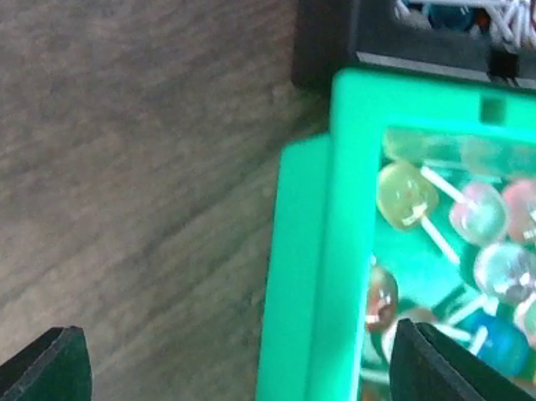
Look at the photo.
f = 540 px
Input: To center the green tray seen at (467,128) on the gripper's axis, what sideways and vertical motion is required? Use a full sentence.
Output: The gripper should go 0.049 m to the right and 0.029 m up.
